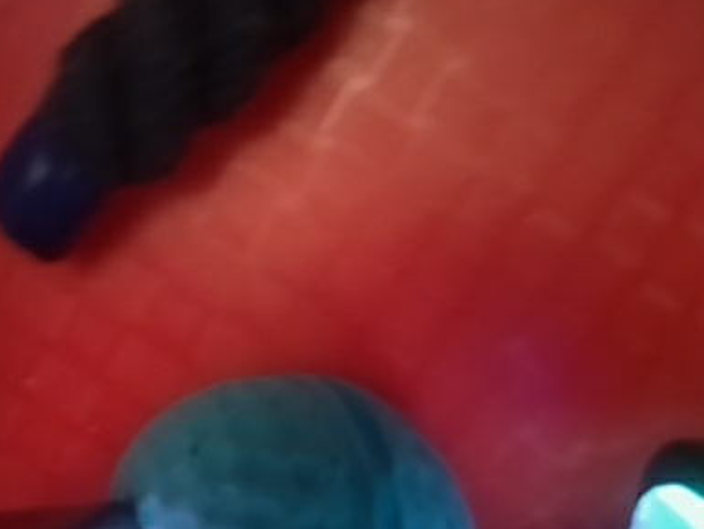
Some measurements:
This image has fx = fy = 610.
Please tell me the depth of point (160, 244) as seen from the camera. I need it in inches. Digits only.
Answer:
3.1
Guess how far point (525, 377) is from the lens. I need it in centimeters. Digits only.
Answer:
7.7
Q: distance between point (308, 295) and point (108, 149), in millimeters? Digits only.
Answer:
28
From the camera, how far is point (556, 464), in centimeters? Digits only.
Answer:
7.8
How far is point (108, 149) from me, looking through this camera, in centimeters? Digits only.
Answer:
6.6
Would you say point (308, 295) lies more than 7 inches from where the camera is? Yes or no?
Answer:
no
